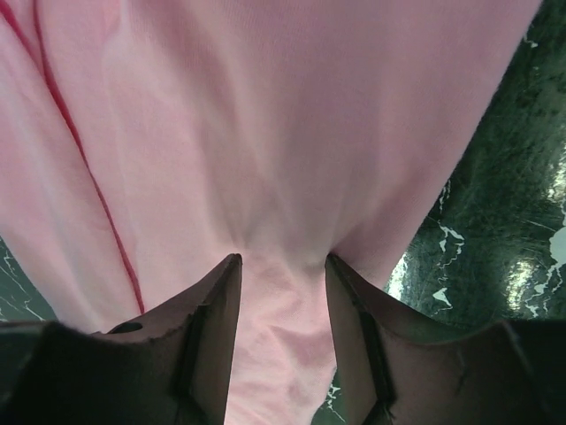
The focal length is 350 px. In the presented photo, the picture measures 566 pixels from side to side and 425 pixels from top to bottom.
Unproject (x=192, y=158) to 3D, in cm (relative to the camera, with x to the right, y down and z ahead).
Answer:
(-3.5, -2.2, 12.9)

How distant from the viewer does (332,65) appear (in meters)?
0.098

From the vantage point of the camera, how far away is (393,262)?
0.138 m

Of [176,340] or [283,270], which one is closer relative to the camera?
[176,340]

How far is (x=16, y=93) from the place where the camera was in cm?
12.9

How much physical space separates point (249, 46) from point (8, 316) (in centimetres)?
36.1

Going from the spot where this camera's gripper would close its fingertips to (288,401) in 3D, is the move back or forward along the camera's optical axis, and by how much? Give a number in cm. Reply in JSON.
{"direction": "forward", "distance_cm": 8.9}

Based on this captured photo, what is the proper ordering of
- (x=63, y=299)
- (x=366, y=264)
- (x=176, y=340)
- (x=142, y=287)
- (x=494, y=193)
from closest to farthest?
(x=176, y=340)
(x=494, y=193)
(x=366, y=264)
(x=142, y=287)
(x=63, y=299)

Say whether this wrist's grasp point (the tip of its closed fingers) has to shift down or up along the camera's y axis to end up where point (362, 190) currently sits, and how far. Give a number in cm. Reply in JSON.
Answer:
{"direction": "up", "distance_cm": 2.8}

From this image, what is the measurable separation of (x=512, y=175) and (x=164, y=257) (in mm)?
151

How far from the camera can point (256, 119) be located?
114 millimetres

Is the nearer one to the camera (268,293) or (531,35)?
(531,35)

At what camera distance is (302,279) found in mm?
153

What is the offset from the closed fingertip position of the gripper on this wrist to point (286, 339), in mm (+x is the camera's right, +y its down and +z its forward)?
(2, 47, 36)

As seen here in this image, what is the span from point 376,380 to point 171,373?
0.130 feet

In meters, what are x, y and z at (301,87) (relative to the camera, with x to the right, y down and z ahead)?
(0.004, -0.039, 0.104)

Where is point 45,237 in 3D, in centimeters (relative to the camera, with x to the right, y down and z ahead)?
(-13.2, 1.2, 18.8)

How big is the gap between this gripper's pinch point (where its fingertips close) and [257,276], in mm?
19

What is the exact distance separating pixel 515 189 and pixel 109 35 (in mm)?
138

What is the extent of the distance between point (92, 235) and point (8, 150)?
2.04 inches

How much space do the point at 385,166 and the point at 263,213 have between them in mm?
51

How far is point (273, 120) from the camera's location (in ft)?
0.368

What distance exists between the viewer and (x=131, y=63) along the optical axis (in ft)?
0.365

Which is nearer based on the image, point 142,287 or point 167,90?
point 167,90

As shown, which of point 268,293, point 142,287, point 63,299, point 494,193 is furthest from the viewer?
point 63,299

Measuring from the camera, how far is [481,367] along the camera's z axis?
38mm

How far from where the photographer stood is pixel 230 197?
0.453 ft
